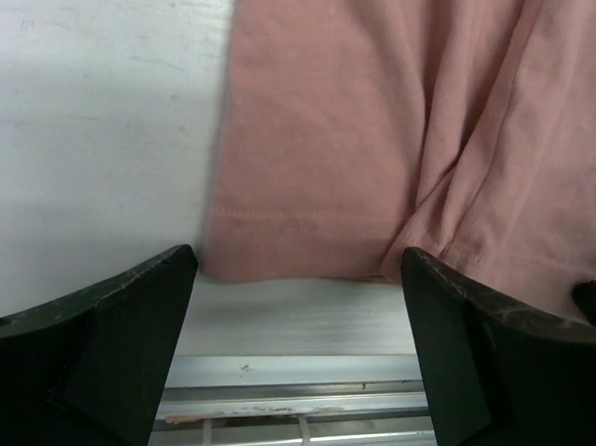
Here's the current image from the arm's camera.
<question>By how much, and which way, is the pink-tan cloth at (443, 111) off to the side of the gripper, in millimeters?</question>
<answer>Estimate: 55 mm to the right.</answer>
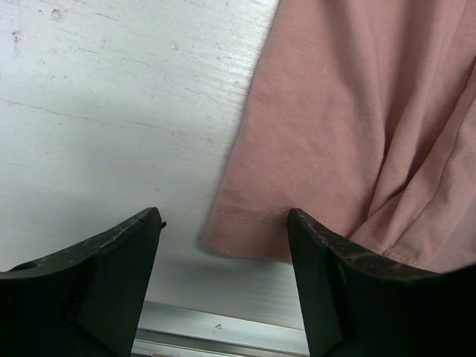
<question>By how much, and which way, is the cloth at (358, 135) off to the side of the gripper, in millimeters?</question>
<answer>Estimate: 68 mm to the right.</answer>
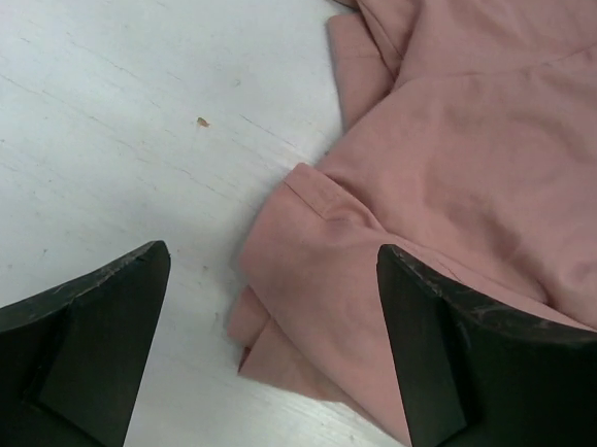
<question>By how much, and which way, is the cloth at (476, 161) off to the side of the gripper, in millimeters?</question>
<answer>Estimate: 119 mm to the right.</answer>
